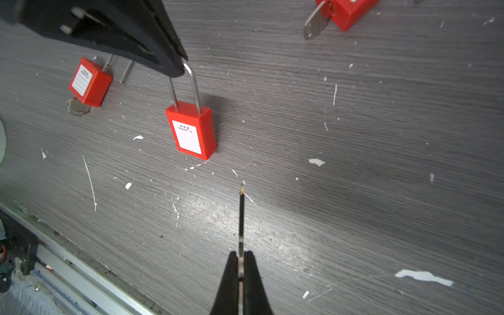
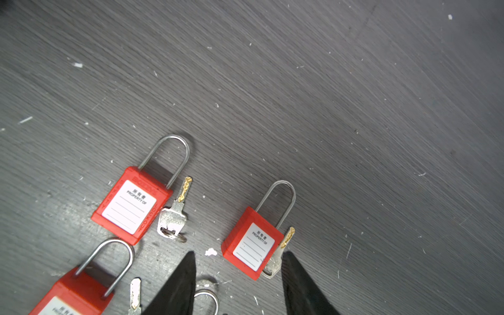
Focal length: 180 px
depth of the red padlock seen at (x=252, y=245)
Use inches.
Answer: 6.1 inches
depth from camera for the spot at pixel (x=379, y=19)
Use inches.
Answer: 8.7 inches
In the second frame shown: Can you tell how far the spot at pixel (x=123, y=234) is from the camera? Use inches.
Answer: 5.3 inches
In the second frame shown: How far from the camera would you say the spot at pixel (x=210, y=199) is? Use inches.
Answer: 6.7 inches
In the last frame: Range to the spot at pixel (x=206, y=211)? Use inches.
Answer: 6.6 inches
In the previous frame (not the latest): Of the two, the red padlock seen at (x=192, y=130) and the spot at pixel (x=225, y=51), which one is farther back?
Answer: the spot at pixel (x=225, y=51)
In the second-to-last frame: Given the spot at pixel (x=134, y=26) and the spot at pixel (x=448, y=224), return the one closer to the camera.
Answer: the spot at pixel (x=134, y=26)
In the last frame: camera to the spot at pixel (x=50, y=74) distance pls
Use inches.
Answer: 5.8 inches
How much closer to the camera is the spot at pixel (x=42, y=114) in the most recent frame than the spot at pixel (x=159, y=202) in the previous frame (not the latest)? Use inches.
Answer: 2.8 inches
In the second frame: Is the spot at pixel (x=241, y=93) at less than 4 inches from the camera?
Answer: no
